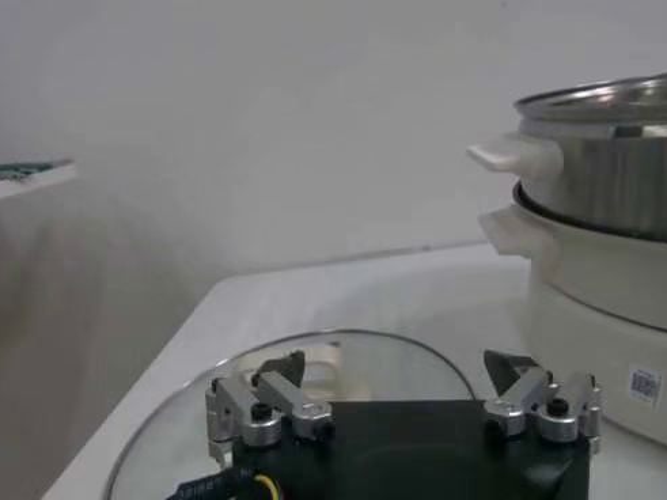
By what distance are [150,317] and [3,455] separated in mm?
431

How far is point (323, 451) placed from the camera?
0.149 meters

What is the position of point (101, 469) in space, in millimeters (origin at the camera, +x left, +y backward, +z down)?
(179, -358, 170)

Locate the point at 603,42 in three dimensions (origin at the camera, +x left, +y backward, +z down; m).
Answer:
(-0.361, -0.565, -0.277)

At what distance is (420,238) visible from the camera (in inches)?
26.82

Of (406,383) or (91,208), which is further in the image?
(91,208)

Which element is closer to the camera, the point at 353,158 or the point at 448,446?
the point at 448,446

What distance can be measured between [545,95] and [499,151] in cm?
13.8

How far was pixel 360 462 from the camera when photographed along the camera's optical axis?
0.465ft

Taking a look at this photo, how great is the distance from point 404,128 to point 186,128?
0.306m

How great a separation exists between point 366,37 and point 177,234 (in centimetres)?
39.8

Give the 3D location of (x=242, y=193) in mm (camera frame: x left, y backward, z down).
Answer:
(133, -675, -83)

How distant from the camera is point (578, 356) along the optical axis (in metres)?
0.302

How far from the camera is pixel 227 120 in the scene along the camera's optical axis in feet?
2.101

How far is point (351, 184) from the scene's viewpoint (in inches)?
25.95

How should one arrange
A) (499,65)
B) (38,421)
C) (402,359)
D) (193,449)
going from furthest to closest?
(38,421), (499,65), (402,359), (193,449)

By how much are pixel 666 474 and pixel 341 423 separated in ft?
0.759

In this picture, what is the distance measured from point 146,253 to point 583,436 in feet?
2.252

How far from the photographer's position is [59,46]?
622 mm

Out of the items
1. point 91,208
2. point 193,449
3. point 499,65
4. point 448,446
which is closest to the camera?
point 448,446

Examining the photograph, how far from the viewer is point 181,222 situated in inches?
27.44

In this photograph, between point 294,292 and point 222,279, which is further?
point 222,279

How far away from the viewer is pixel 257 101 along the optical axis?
62.8cm
